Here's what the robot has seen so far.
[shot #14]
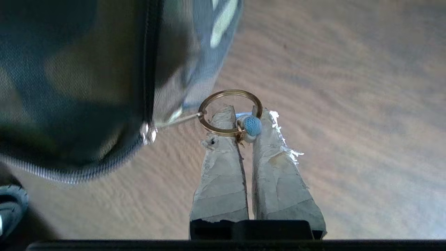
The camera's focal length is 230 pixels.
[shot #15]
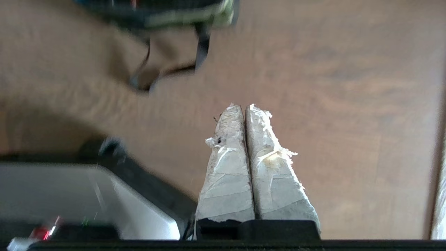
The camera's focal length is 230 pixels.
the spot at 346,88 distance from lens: 53.9 cm
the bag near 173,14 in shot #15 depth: 40.4 cm
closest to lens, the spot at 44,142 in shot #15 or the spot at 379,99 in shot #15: the spot at 379,99 in shot #15
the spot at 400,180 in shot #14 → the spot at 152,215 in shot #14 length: 34.3 cm
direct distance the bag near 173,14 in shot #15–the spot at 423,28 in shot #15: 55.7 cm
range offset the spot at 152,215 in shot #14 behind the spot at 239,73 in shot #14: 11.4 cm
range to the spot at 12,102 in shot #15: 61.0 cm
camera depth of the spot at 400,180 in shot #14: 24.3 cm
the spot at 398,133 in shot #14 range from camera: 22.8 cm
